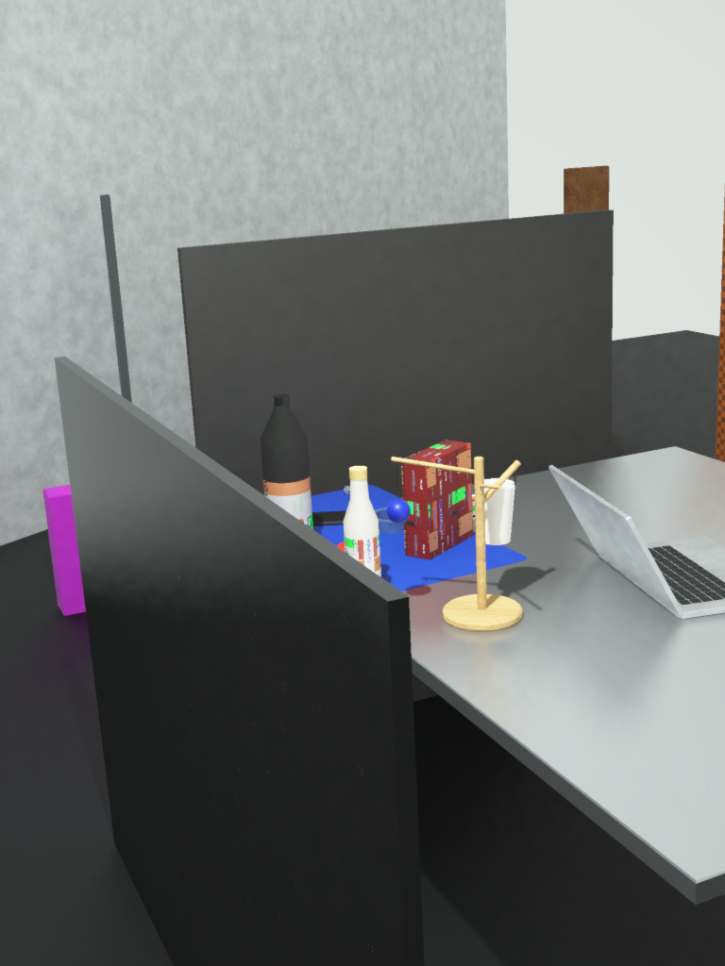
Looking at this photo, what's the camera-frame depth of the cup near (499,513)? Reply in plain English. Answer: Around 1.96 m.
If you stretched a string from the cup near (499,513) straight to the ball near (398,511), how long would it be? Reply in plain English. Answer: They're about 0.17 m apart.
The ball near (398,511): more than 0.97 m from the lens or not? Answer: yes
